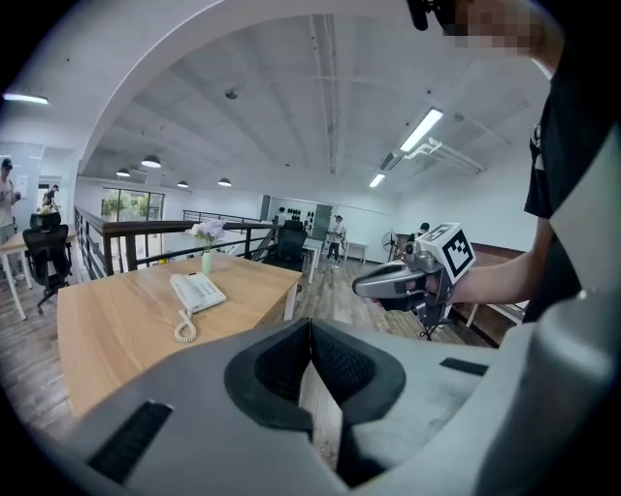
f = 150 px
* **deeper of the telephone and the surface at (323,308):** the surface at (323,308)
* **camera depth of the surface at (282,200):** 5.97 meters
